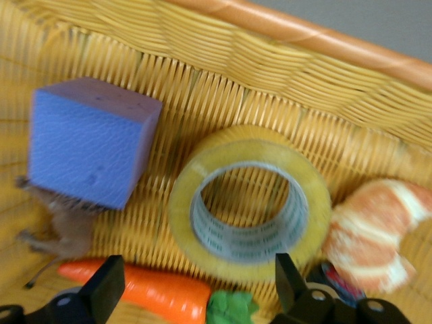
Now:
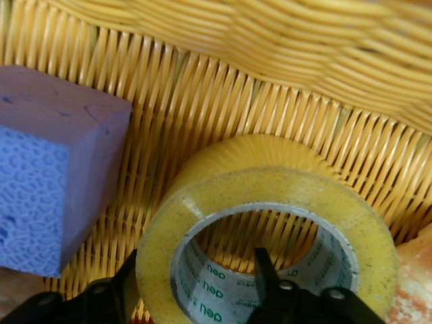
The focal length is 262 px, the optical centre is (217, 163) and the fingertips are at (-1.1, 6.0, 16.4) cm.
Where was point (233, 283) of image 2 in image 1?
[229, 232]
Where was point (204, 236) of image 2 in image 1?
[209, 197]
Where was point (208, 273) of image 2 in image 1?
[212, 224]
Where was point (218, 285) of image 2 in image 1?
[219, 232]
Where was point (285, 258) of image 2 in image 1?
[266, 215]
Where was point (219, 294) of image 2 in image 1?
[219, 236]
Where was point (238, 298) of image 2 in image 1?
[233, 239]
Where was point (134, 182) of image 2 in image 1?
[160, 159]
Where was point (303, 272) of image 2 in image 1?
[278, 222]
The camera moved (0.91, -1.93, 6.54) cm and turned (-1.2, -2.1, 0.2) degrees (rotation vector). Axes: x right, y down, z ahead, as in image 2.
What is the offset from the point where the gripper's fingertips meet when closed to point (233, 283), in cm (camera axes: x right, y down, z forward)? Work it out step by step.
In image 1: (229, 232)
Lens distortion: small
Corrected for the turn = (229, 232) rotated by (1.2, 2.1, -0.2) degrees = (239, 226)
Shift in y = 226 - 283 = -57 px
Pixels from centre = 226 - 163 = 63 px
Depth = (focal length * move down - pixels from centre * move ahead) / shift = (262 * (-1.93) - 63 * 6.54) / (-57) = (-505.66 - 412.02) / (-57) = -917.68 / (-57) = 16.1 cm
Right of the camera = (x - centre x) * depth / focal length = (233 - 217) * 16.1 / 262 = 1.0 cm
Down from the camera = (y - centre y) * depth / focal length = (283 - 163) * 16.1 / 262 = 7.4 cm
From the fingertips = (right, down, depth) - fingertips = (1.0, 7.4, 16.1) - (-1.1, 6.0, 16.4) = (2.1, 1.4, -0.3) cm
Between the fingers? maybe
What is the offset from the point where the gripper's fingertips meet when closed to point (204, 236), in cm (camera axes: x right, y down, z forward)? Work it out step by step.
In image 1: (209, 197)
Lens distortion: small
Corrected for the turn = (209, 197) rotated by (1.2, 2.1, -0.2) degrees = (219, 191)
Shift in y = 191 - 236 = -45 px
Pixels from centre = 191 - 163 = 28 px
Depth = (focal length * move down - pixels from centre * move ahead) / shift = (262 * (-1.93) - 28 * 6.54) / (-45) = (-505.66 - 183.12) / (-45) = -688.78 / (-45) = 15.3 cm
Right of the camera = (x - centre x) * depth / focal length = (204 - 217) * 15.3 / 262 = -0.8 cm
Down from the camera = (y - centre y) * depth / focal length = (236 - 163) * 15.3 / 262 = 4.3 cm
From the fingertips = (right, down, depth) - fingertips = (-0.8, 4.3, 15.3) - (-1.1, 6.0, 16.4) = (0.3, -1.7, -1.1) cm
Between the fingers? maybe
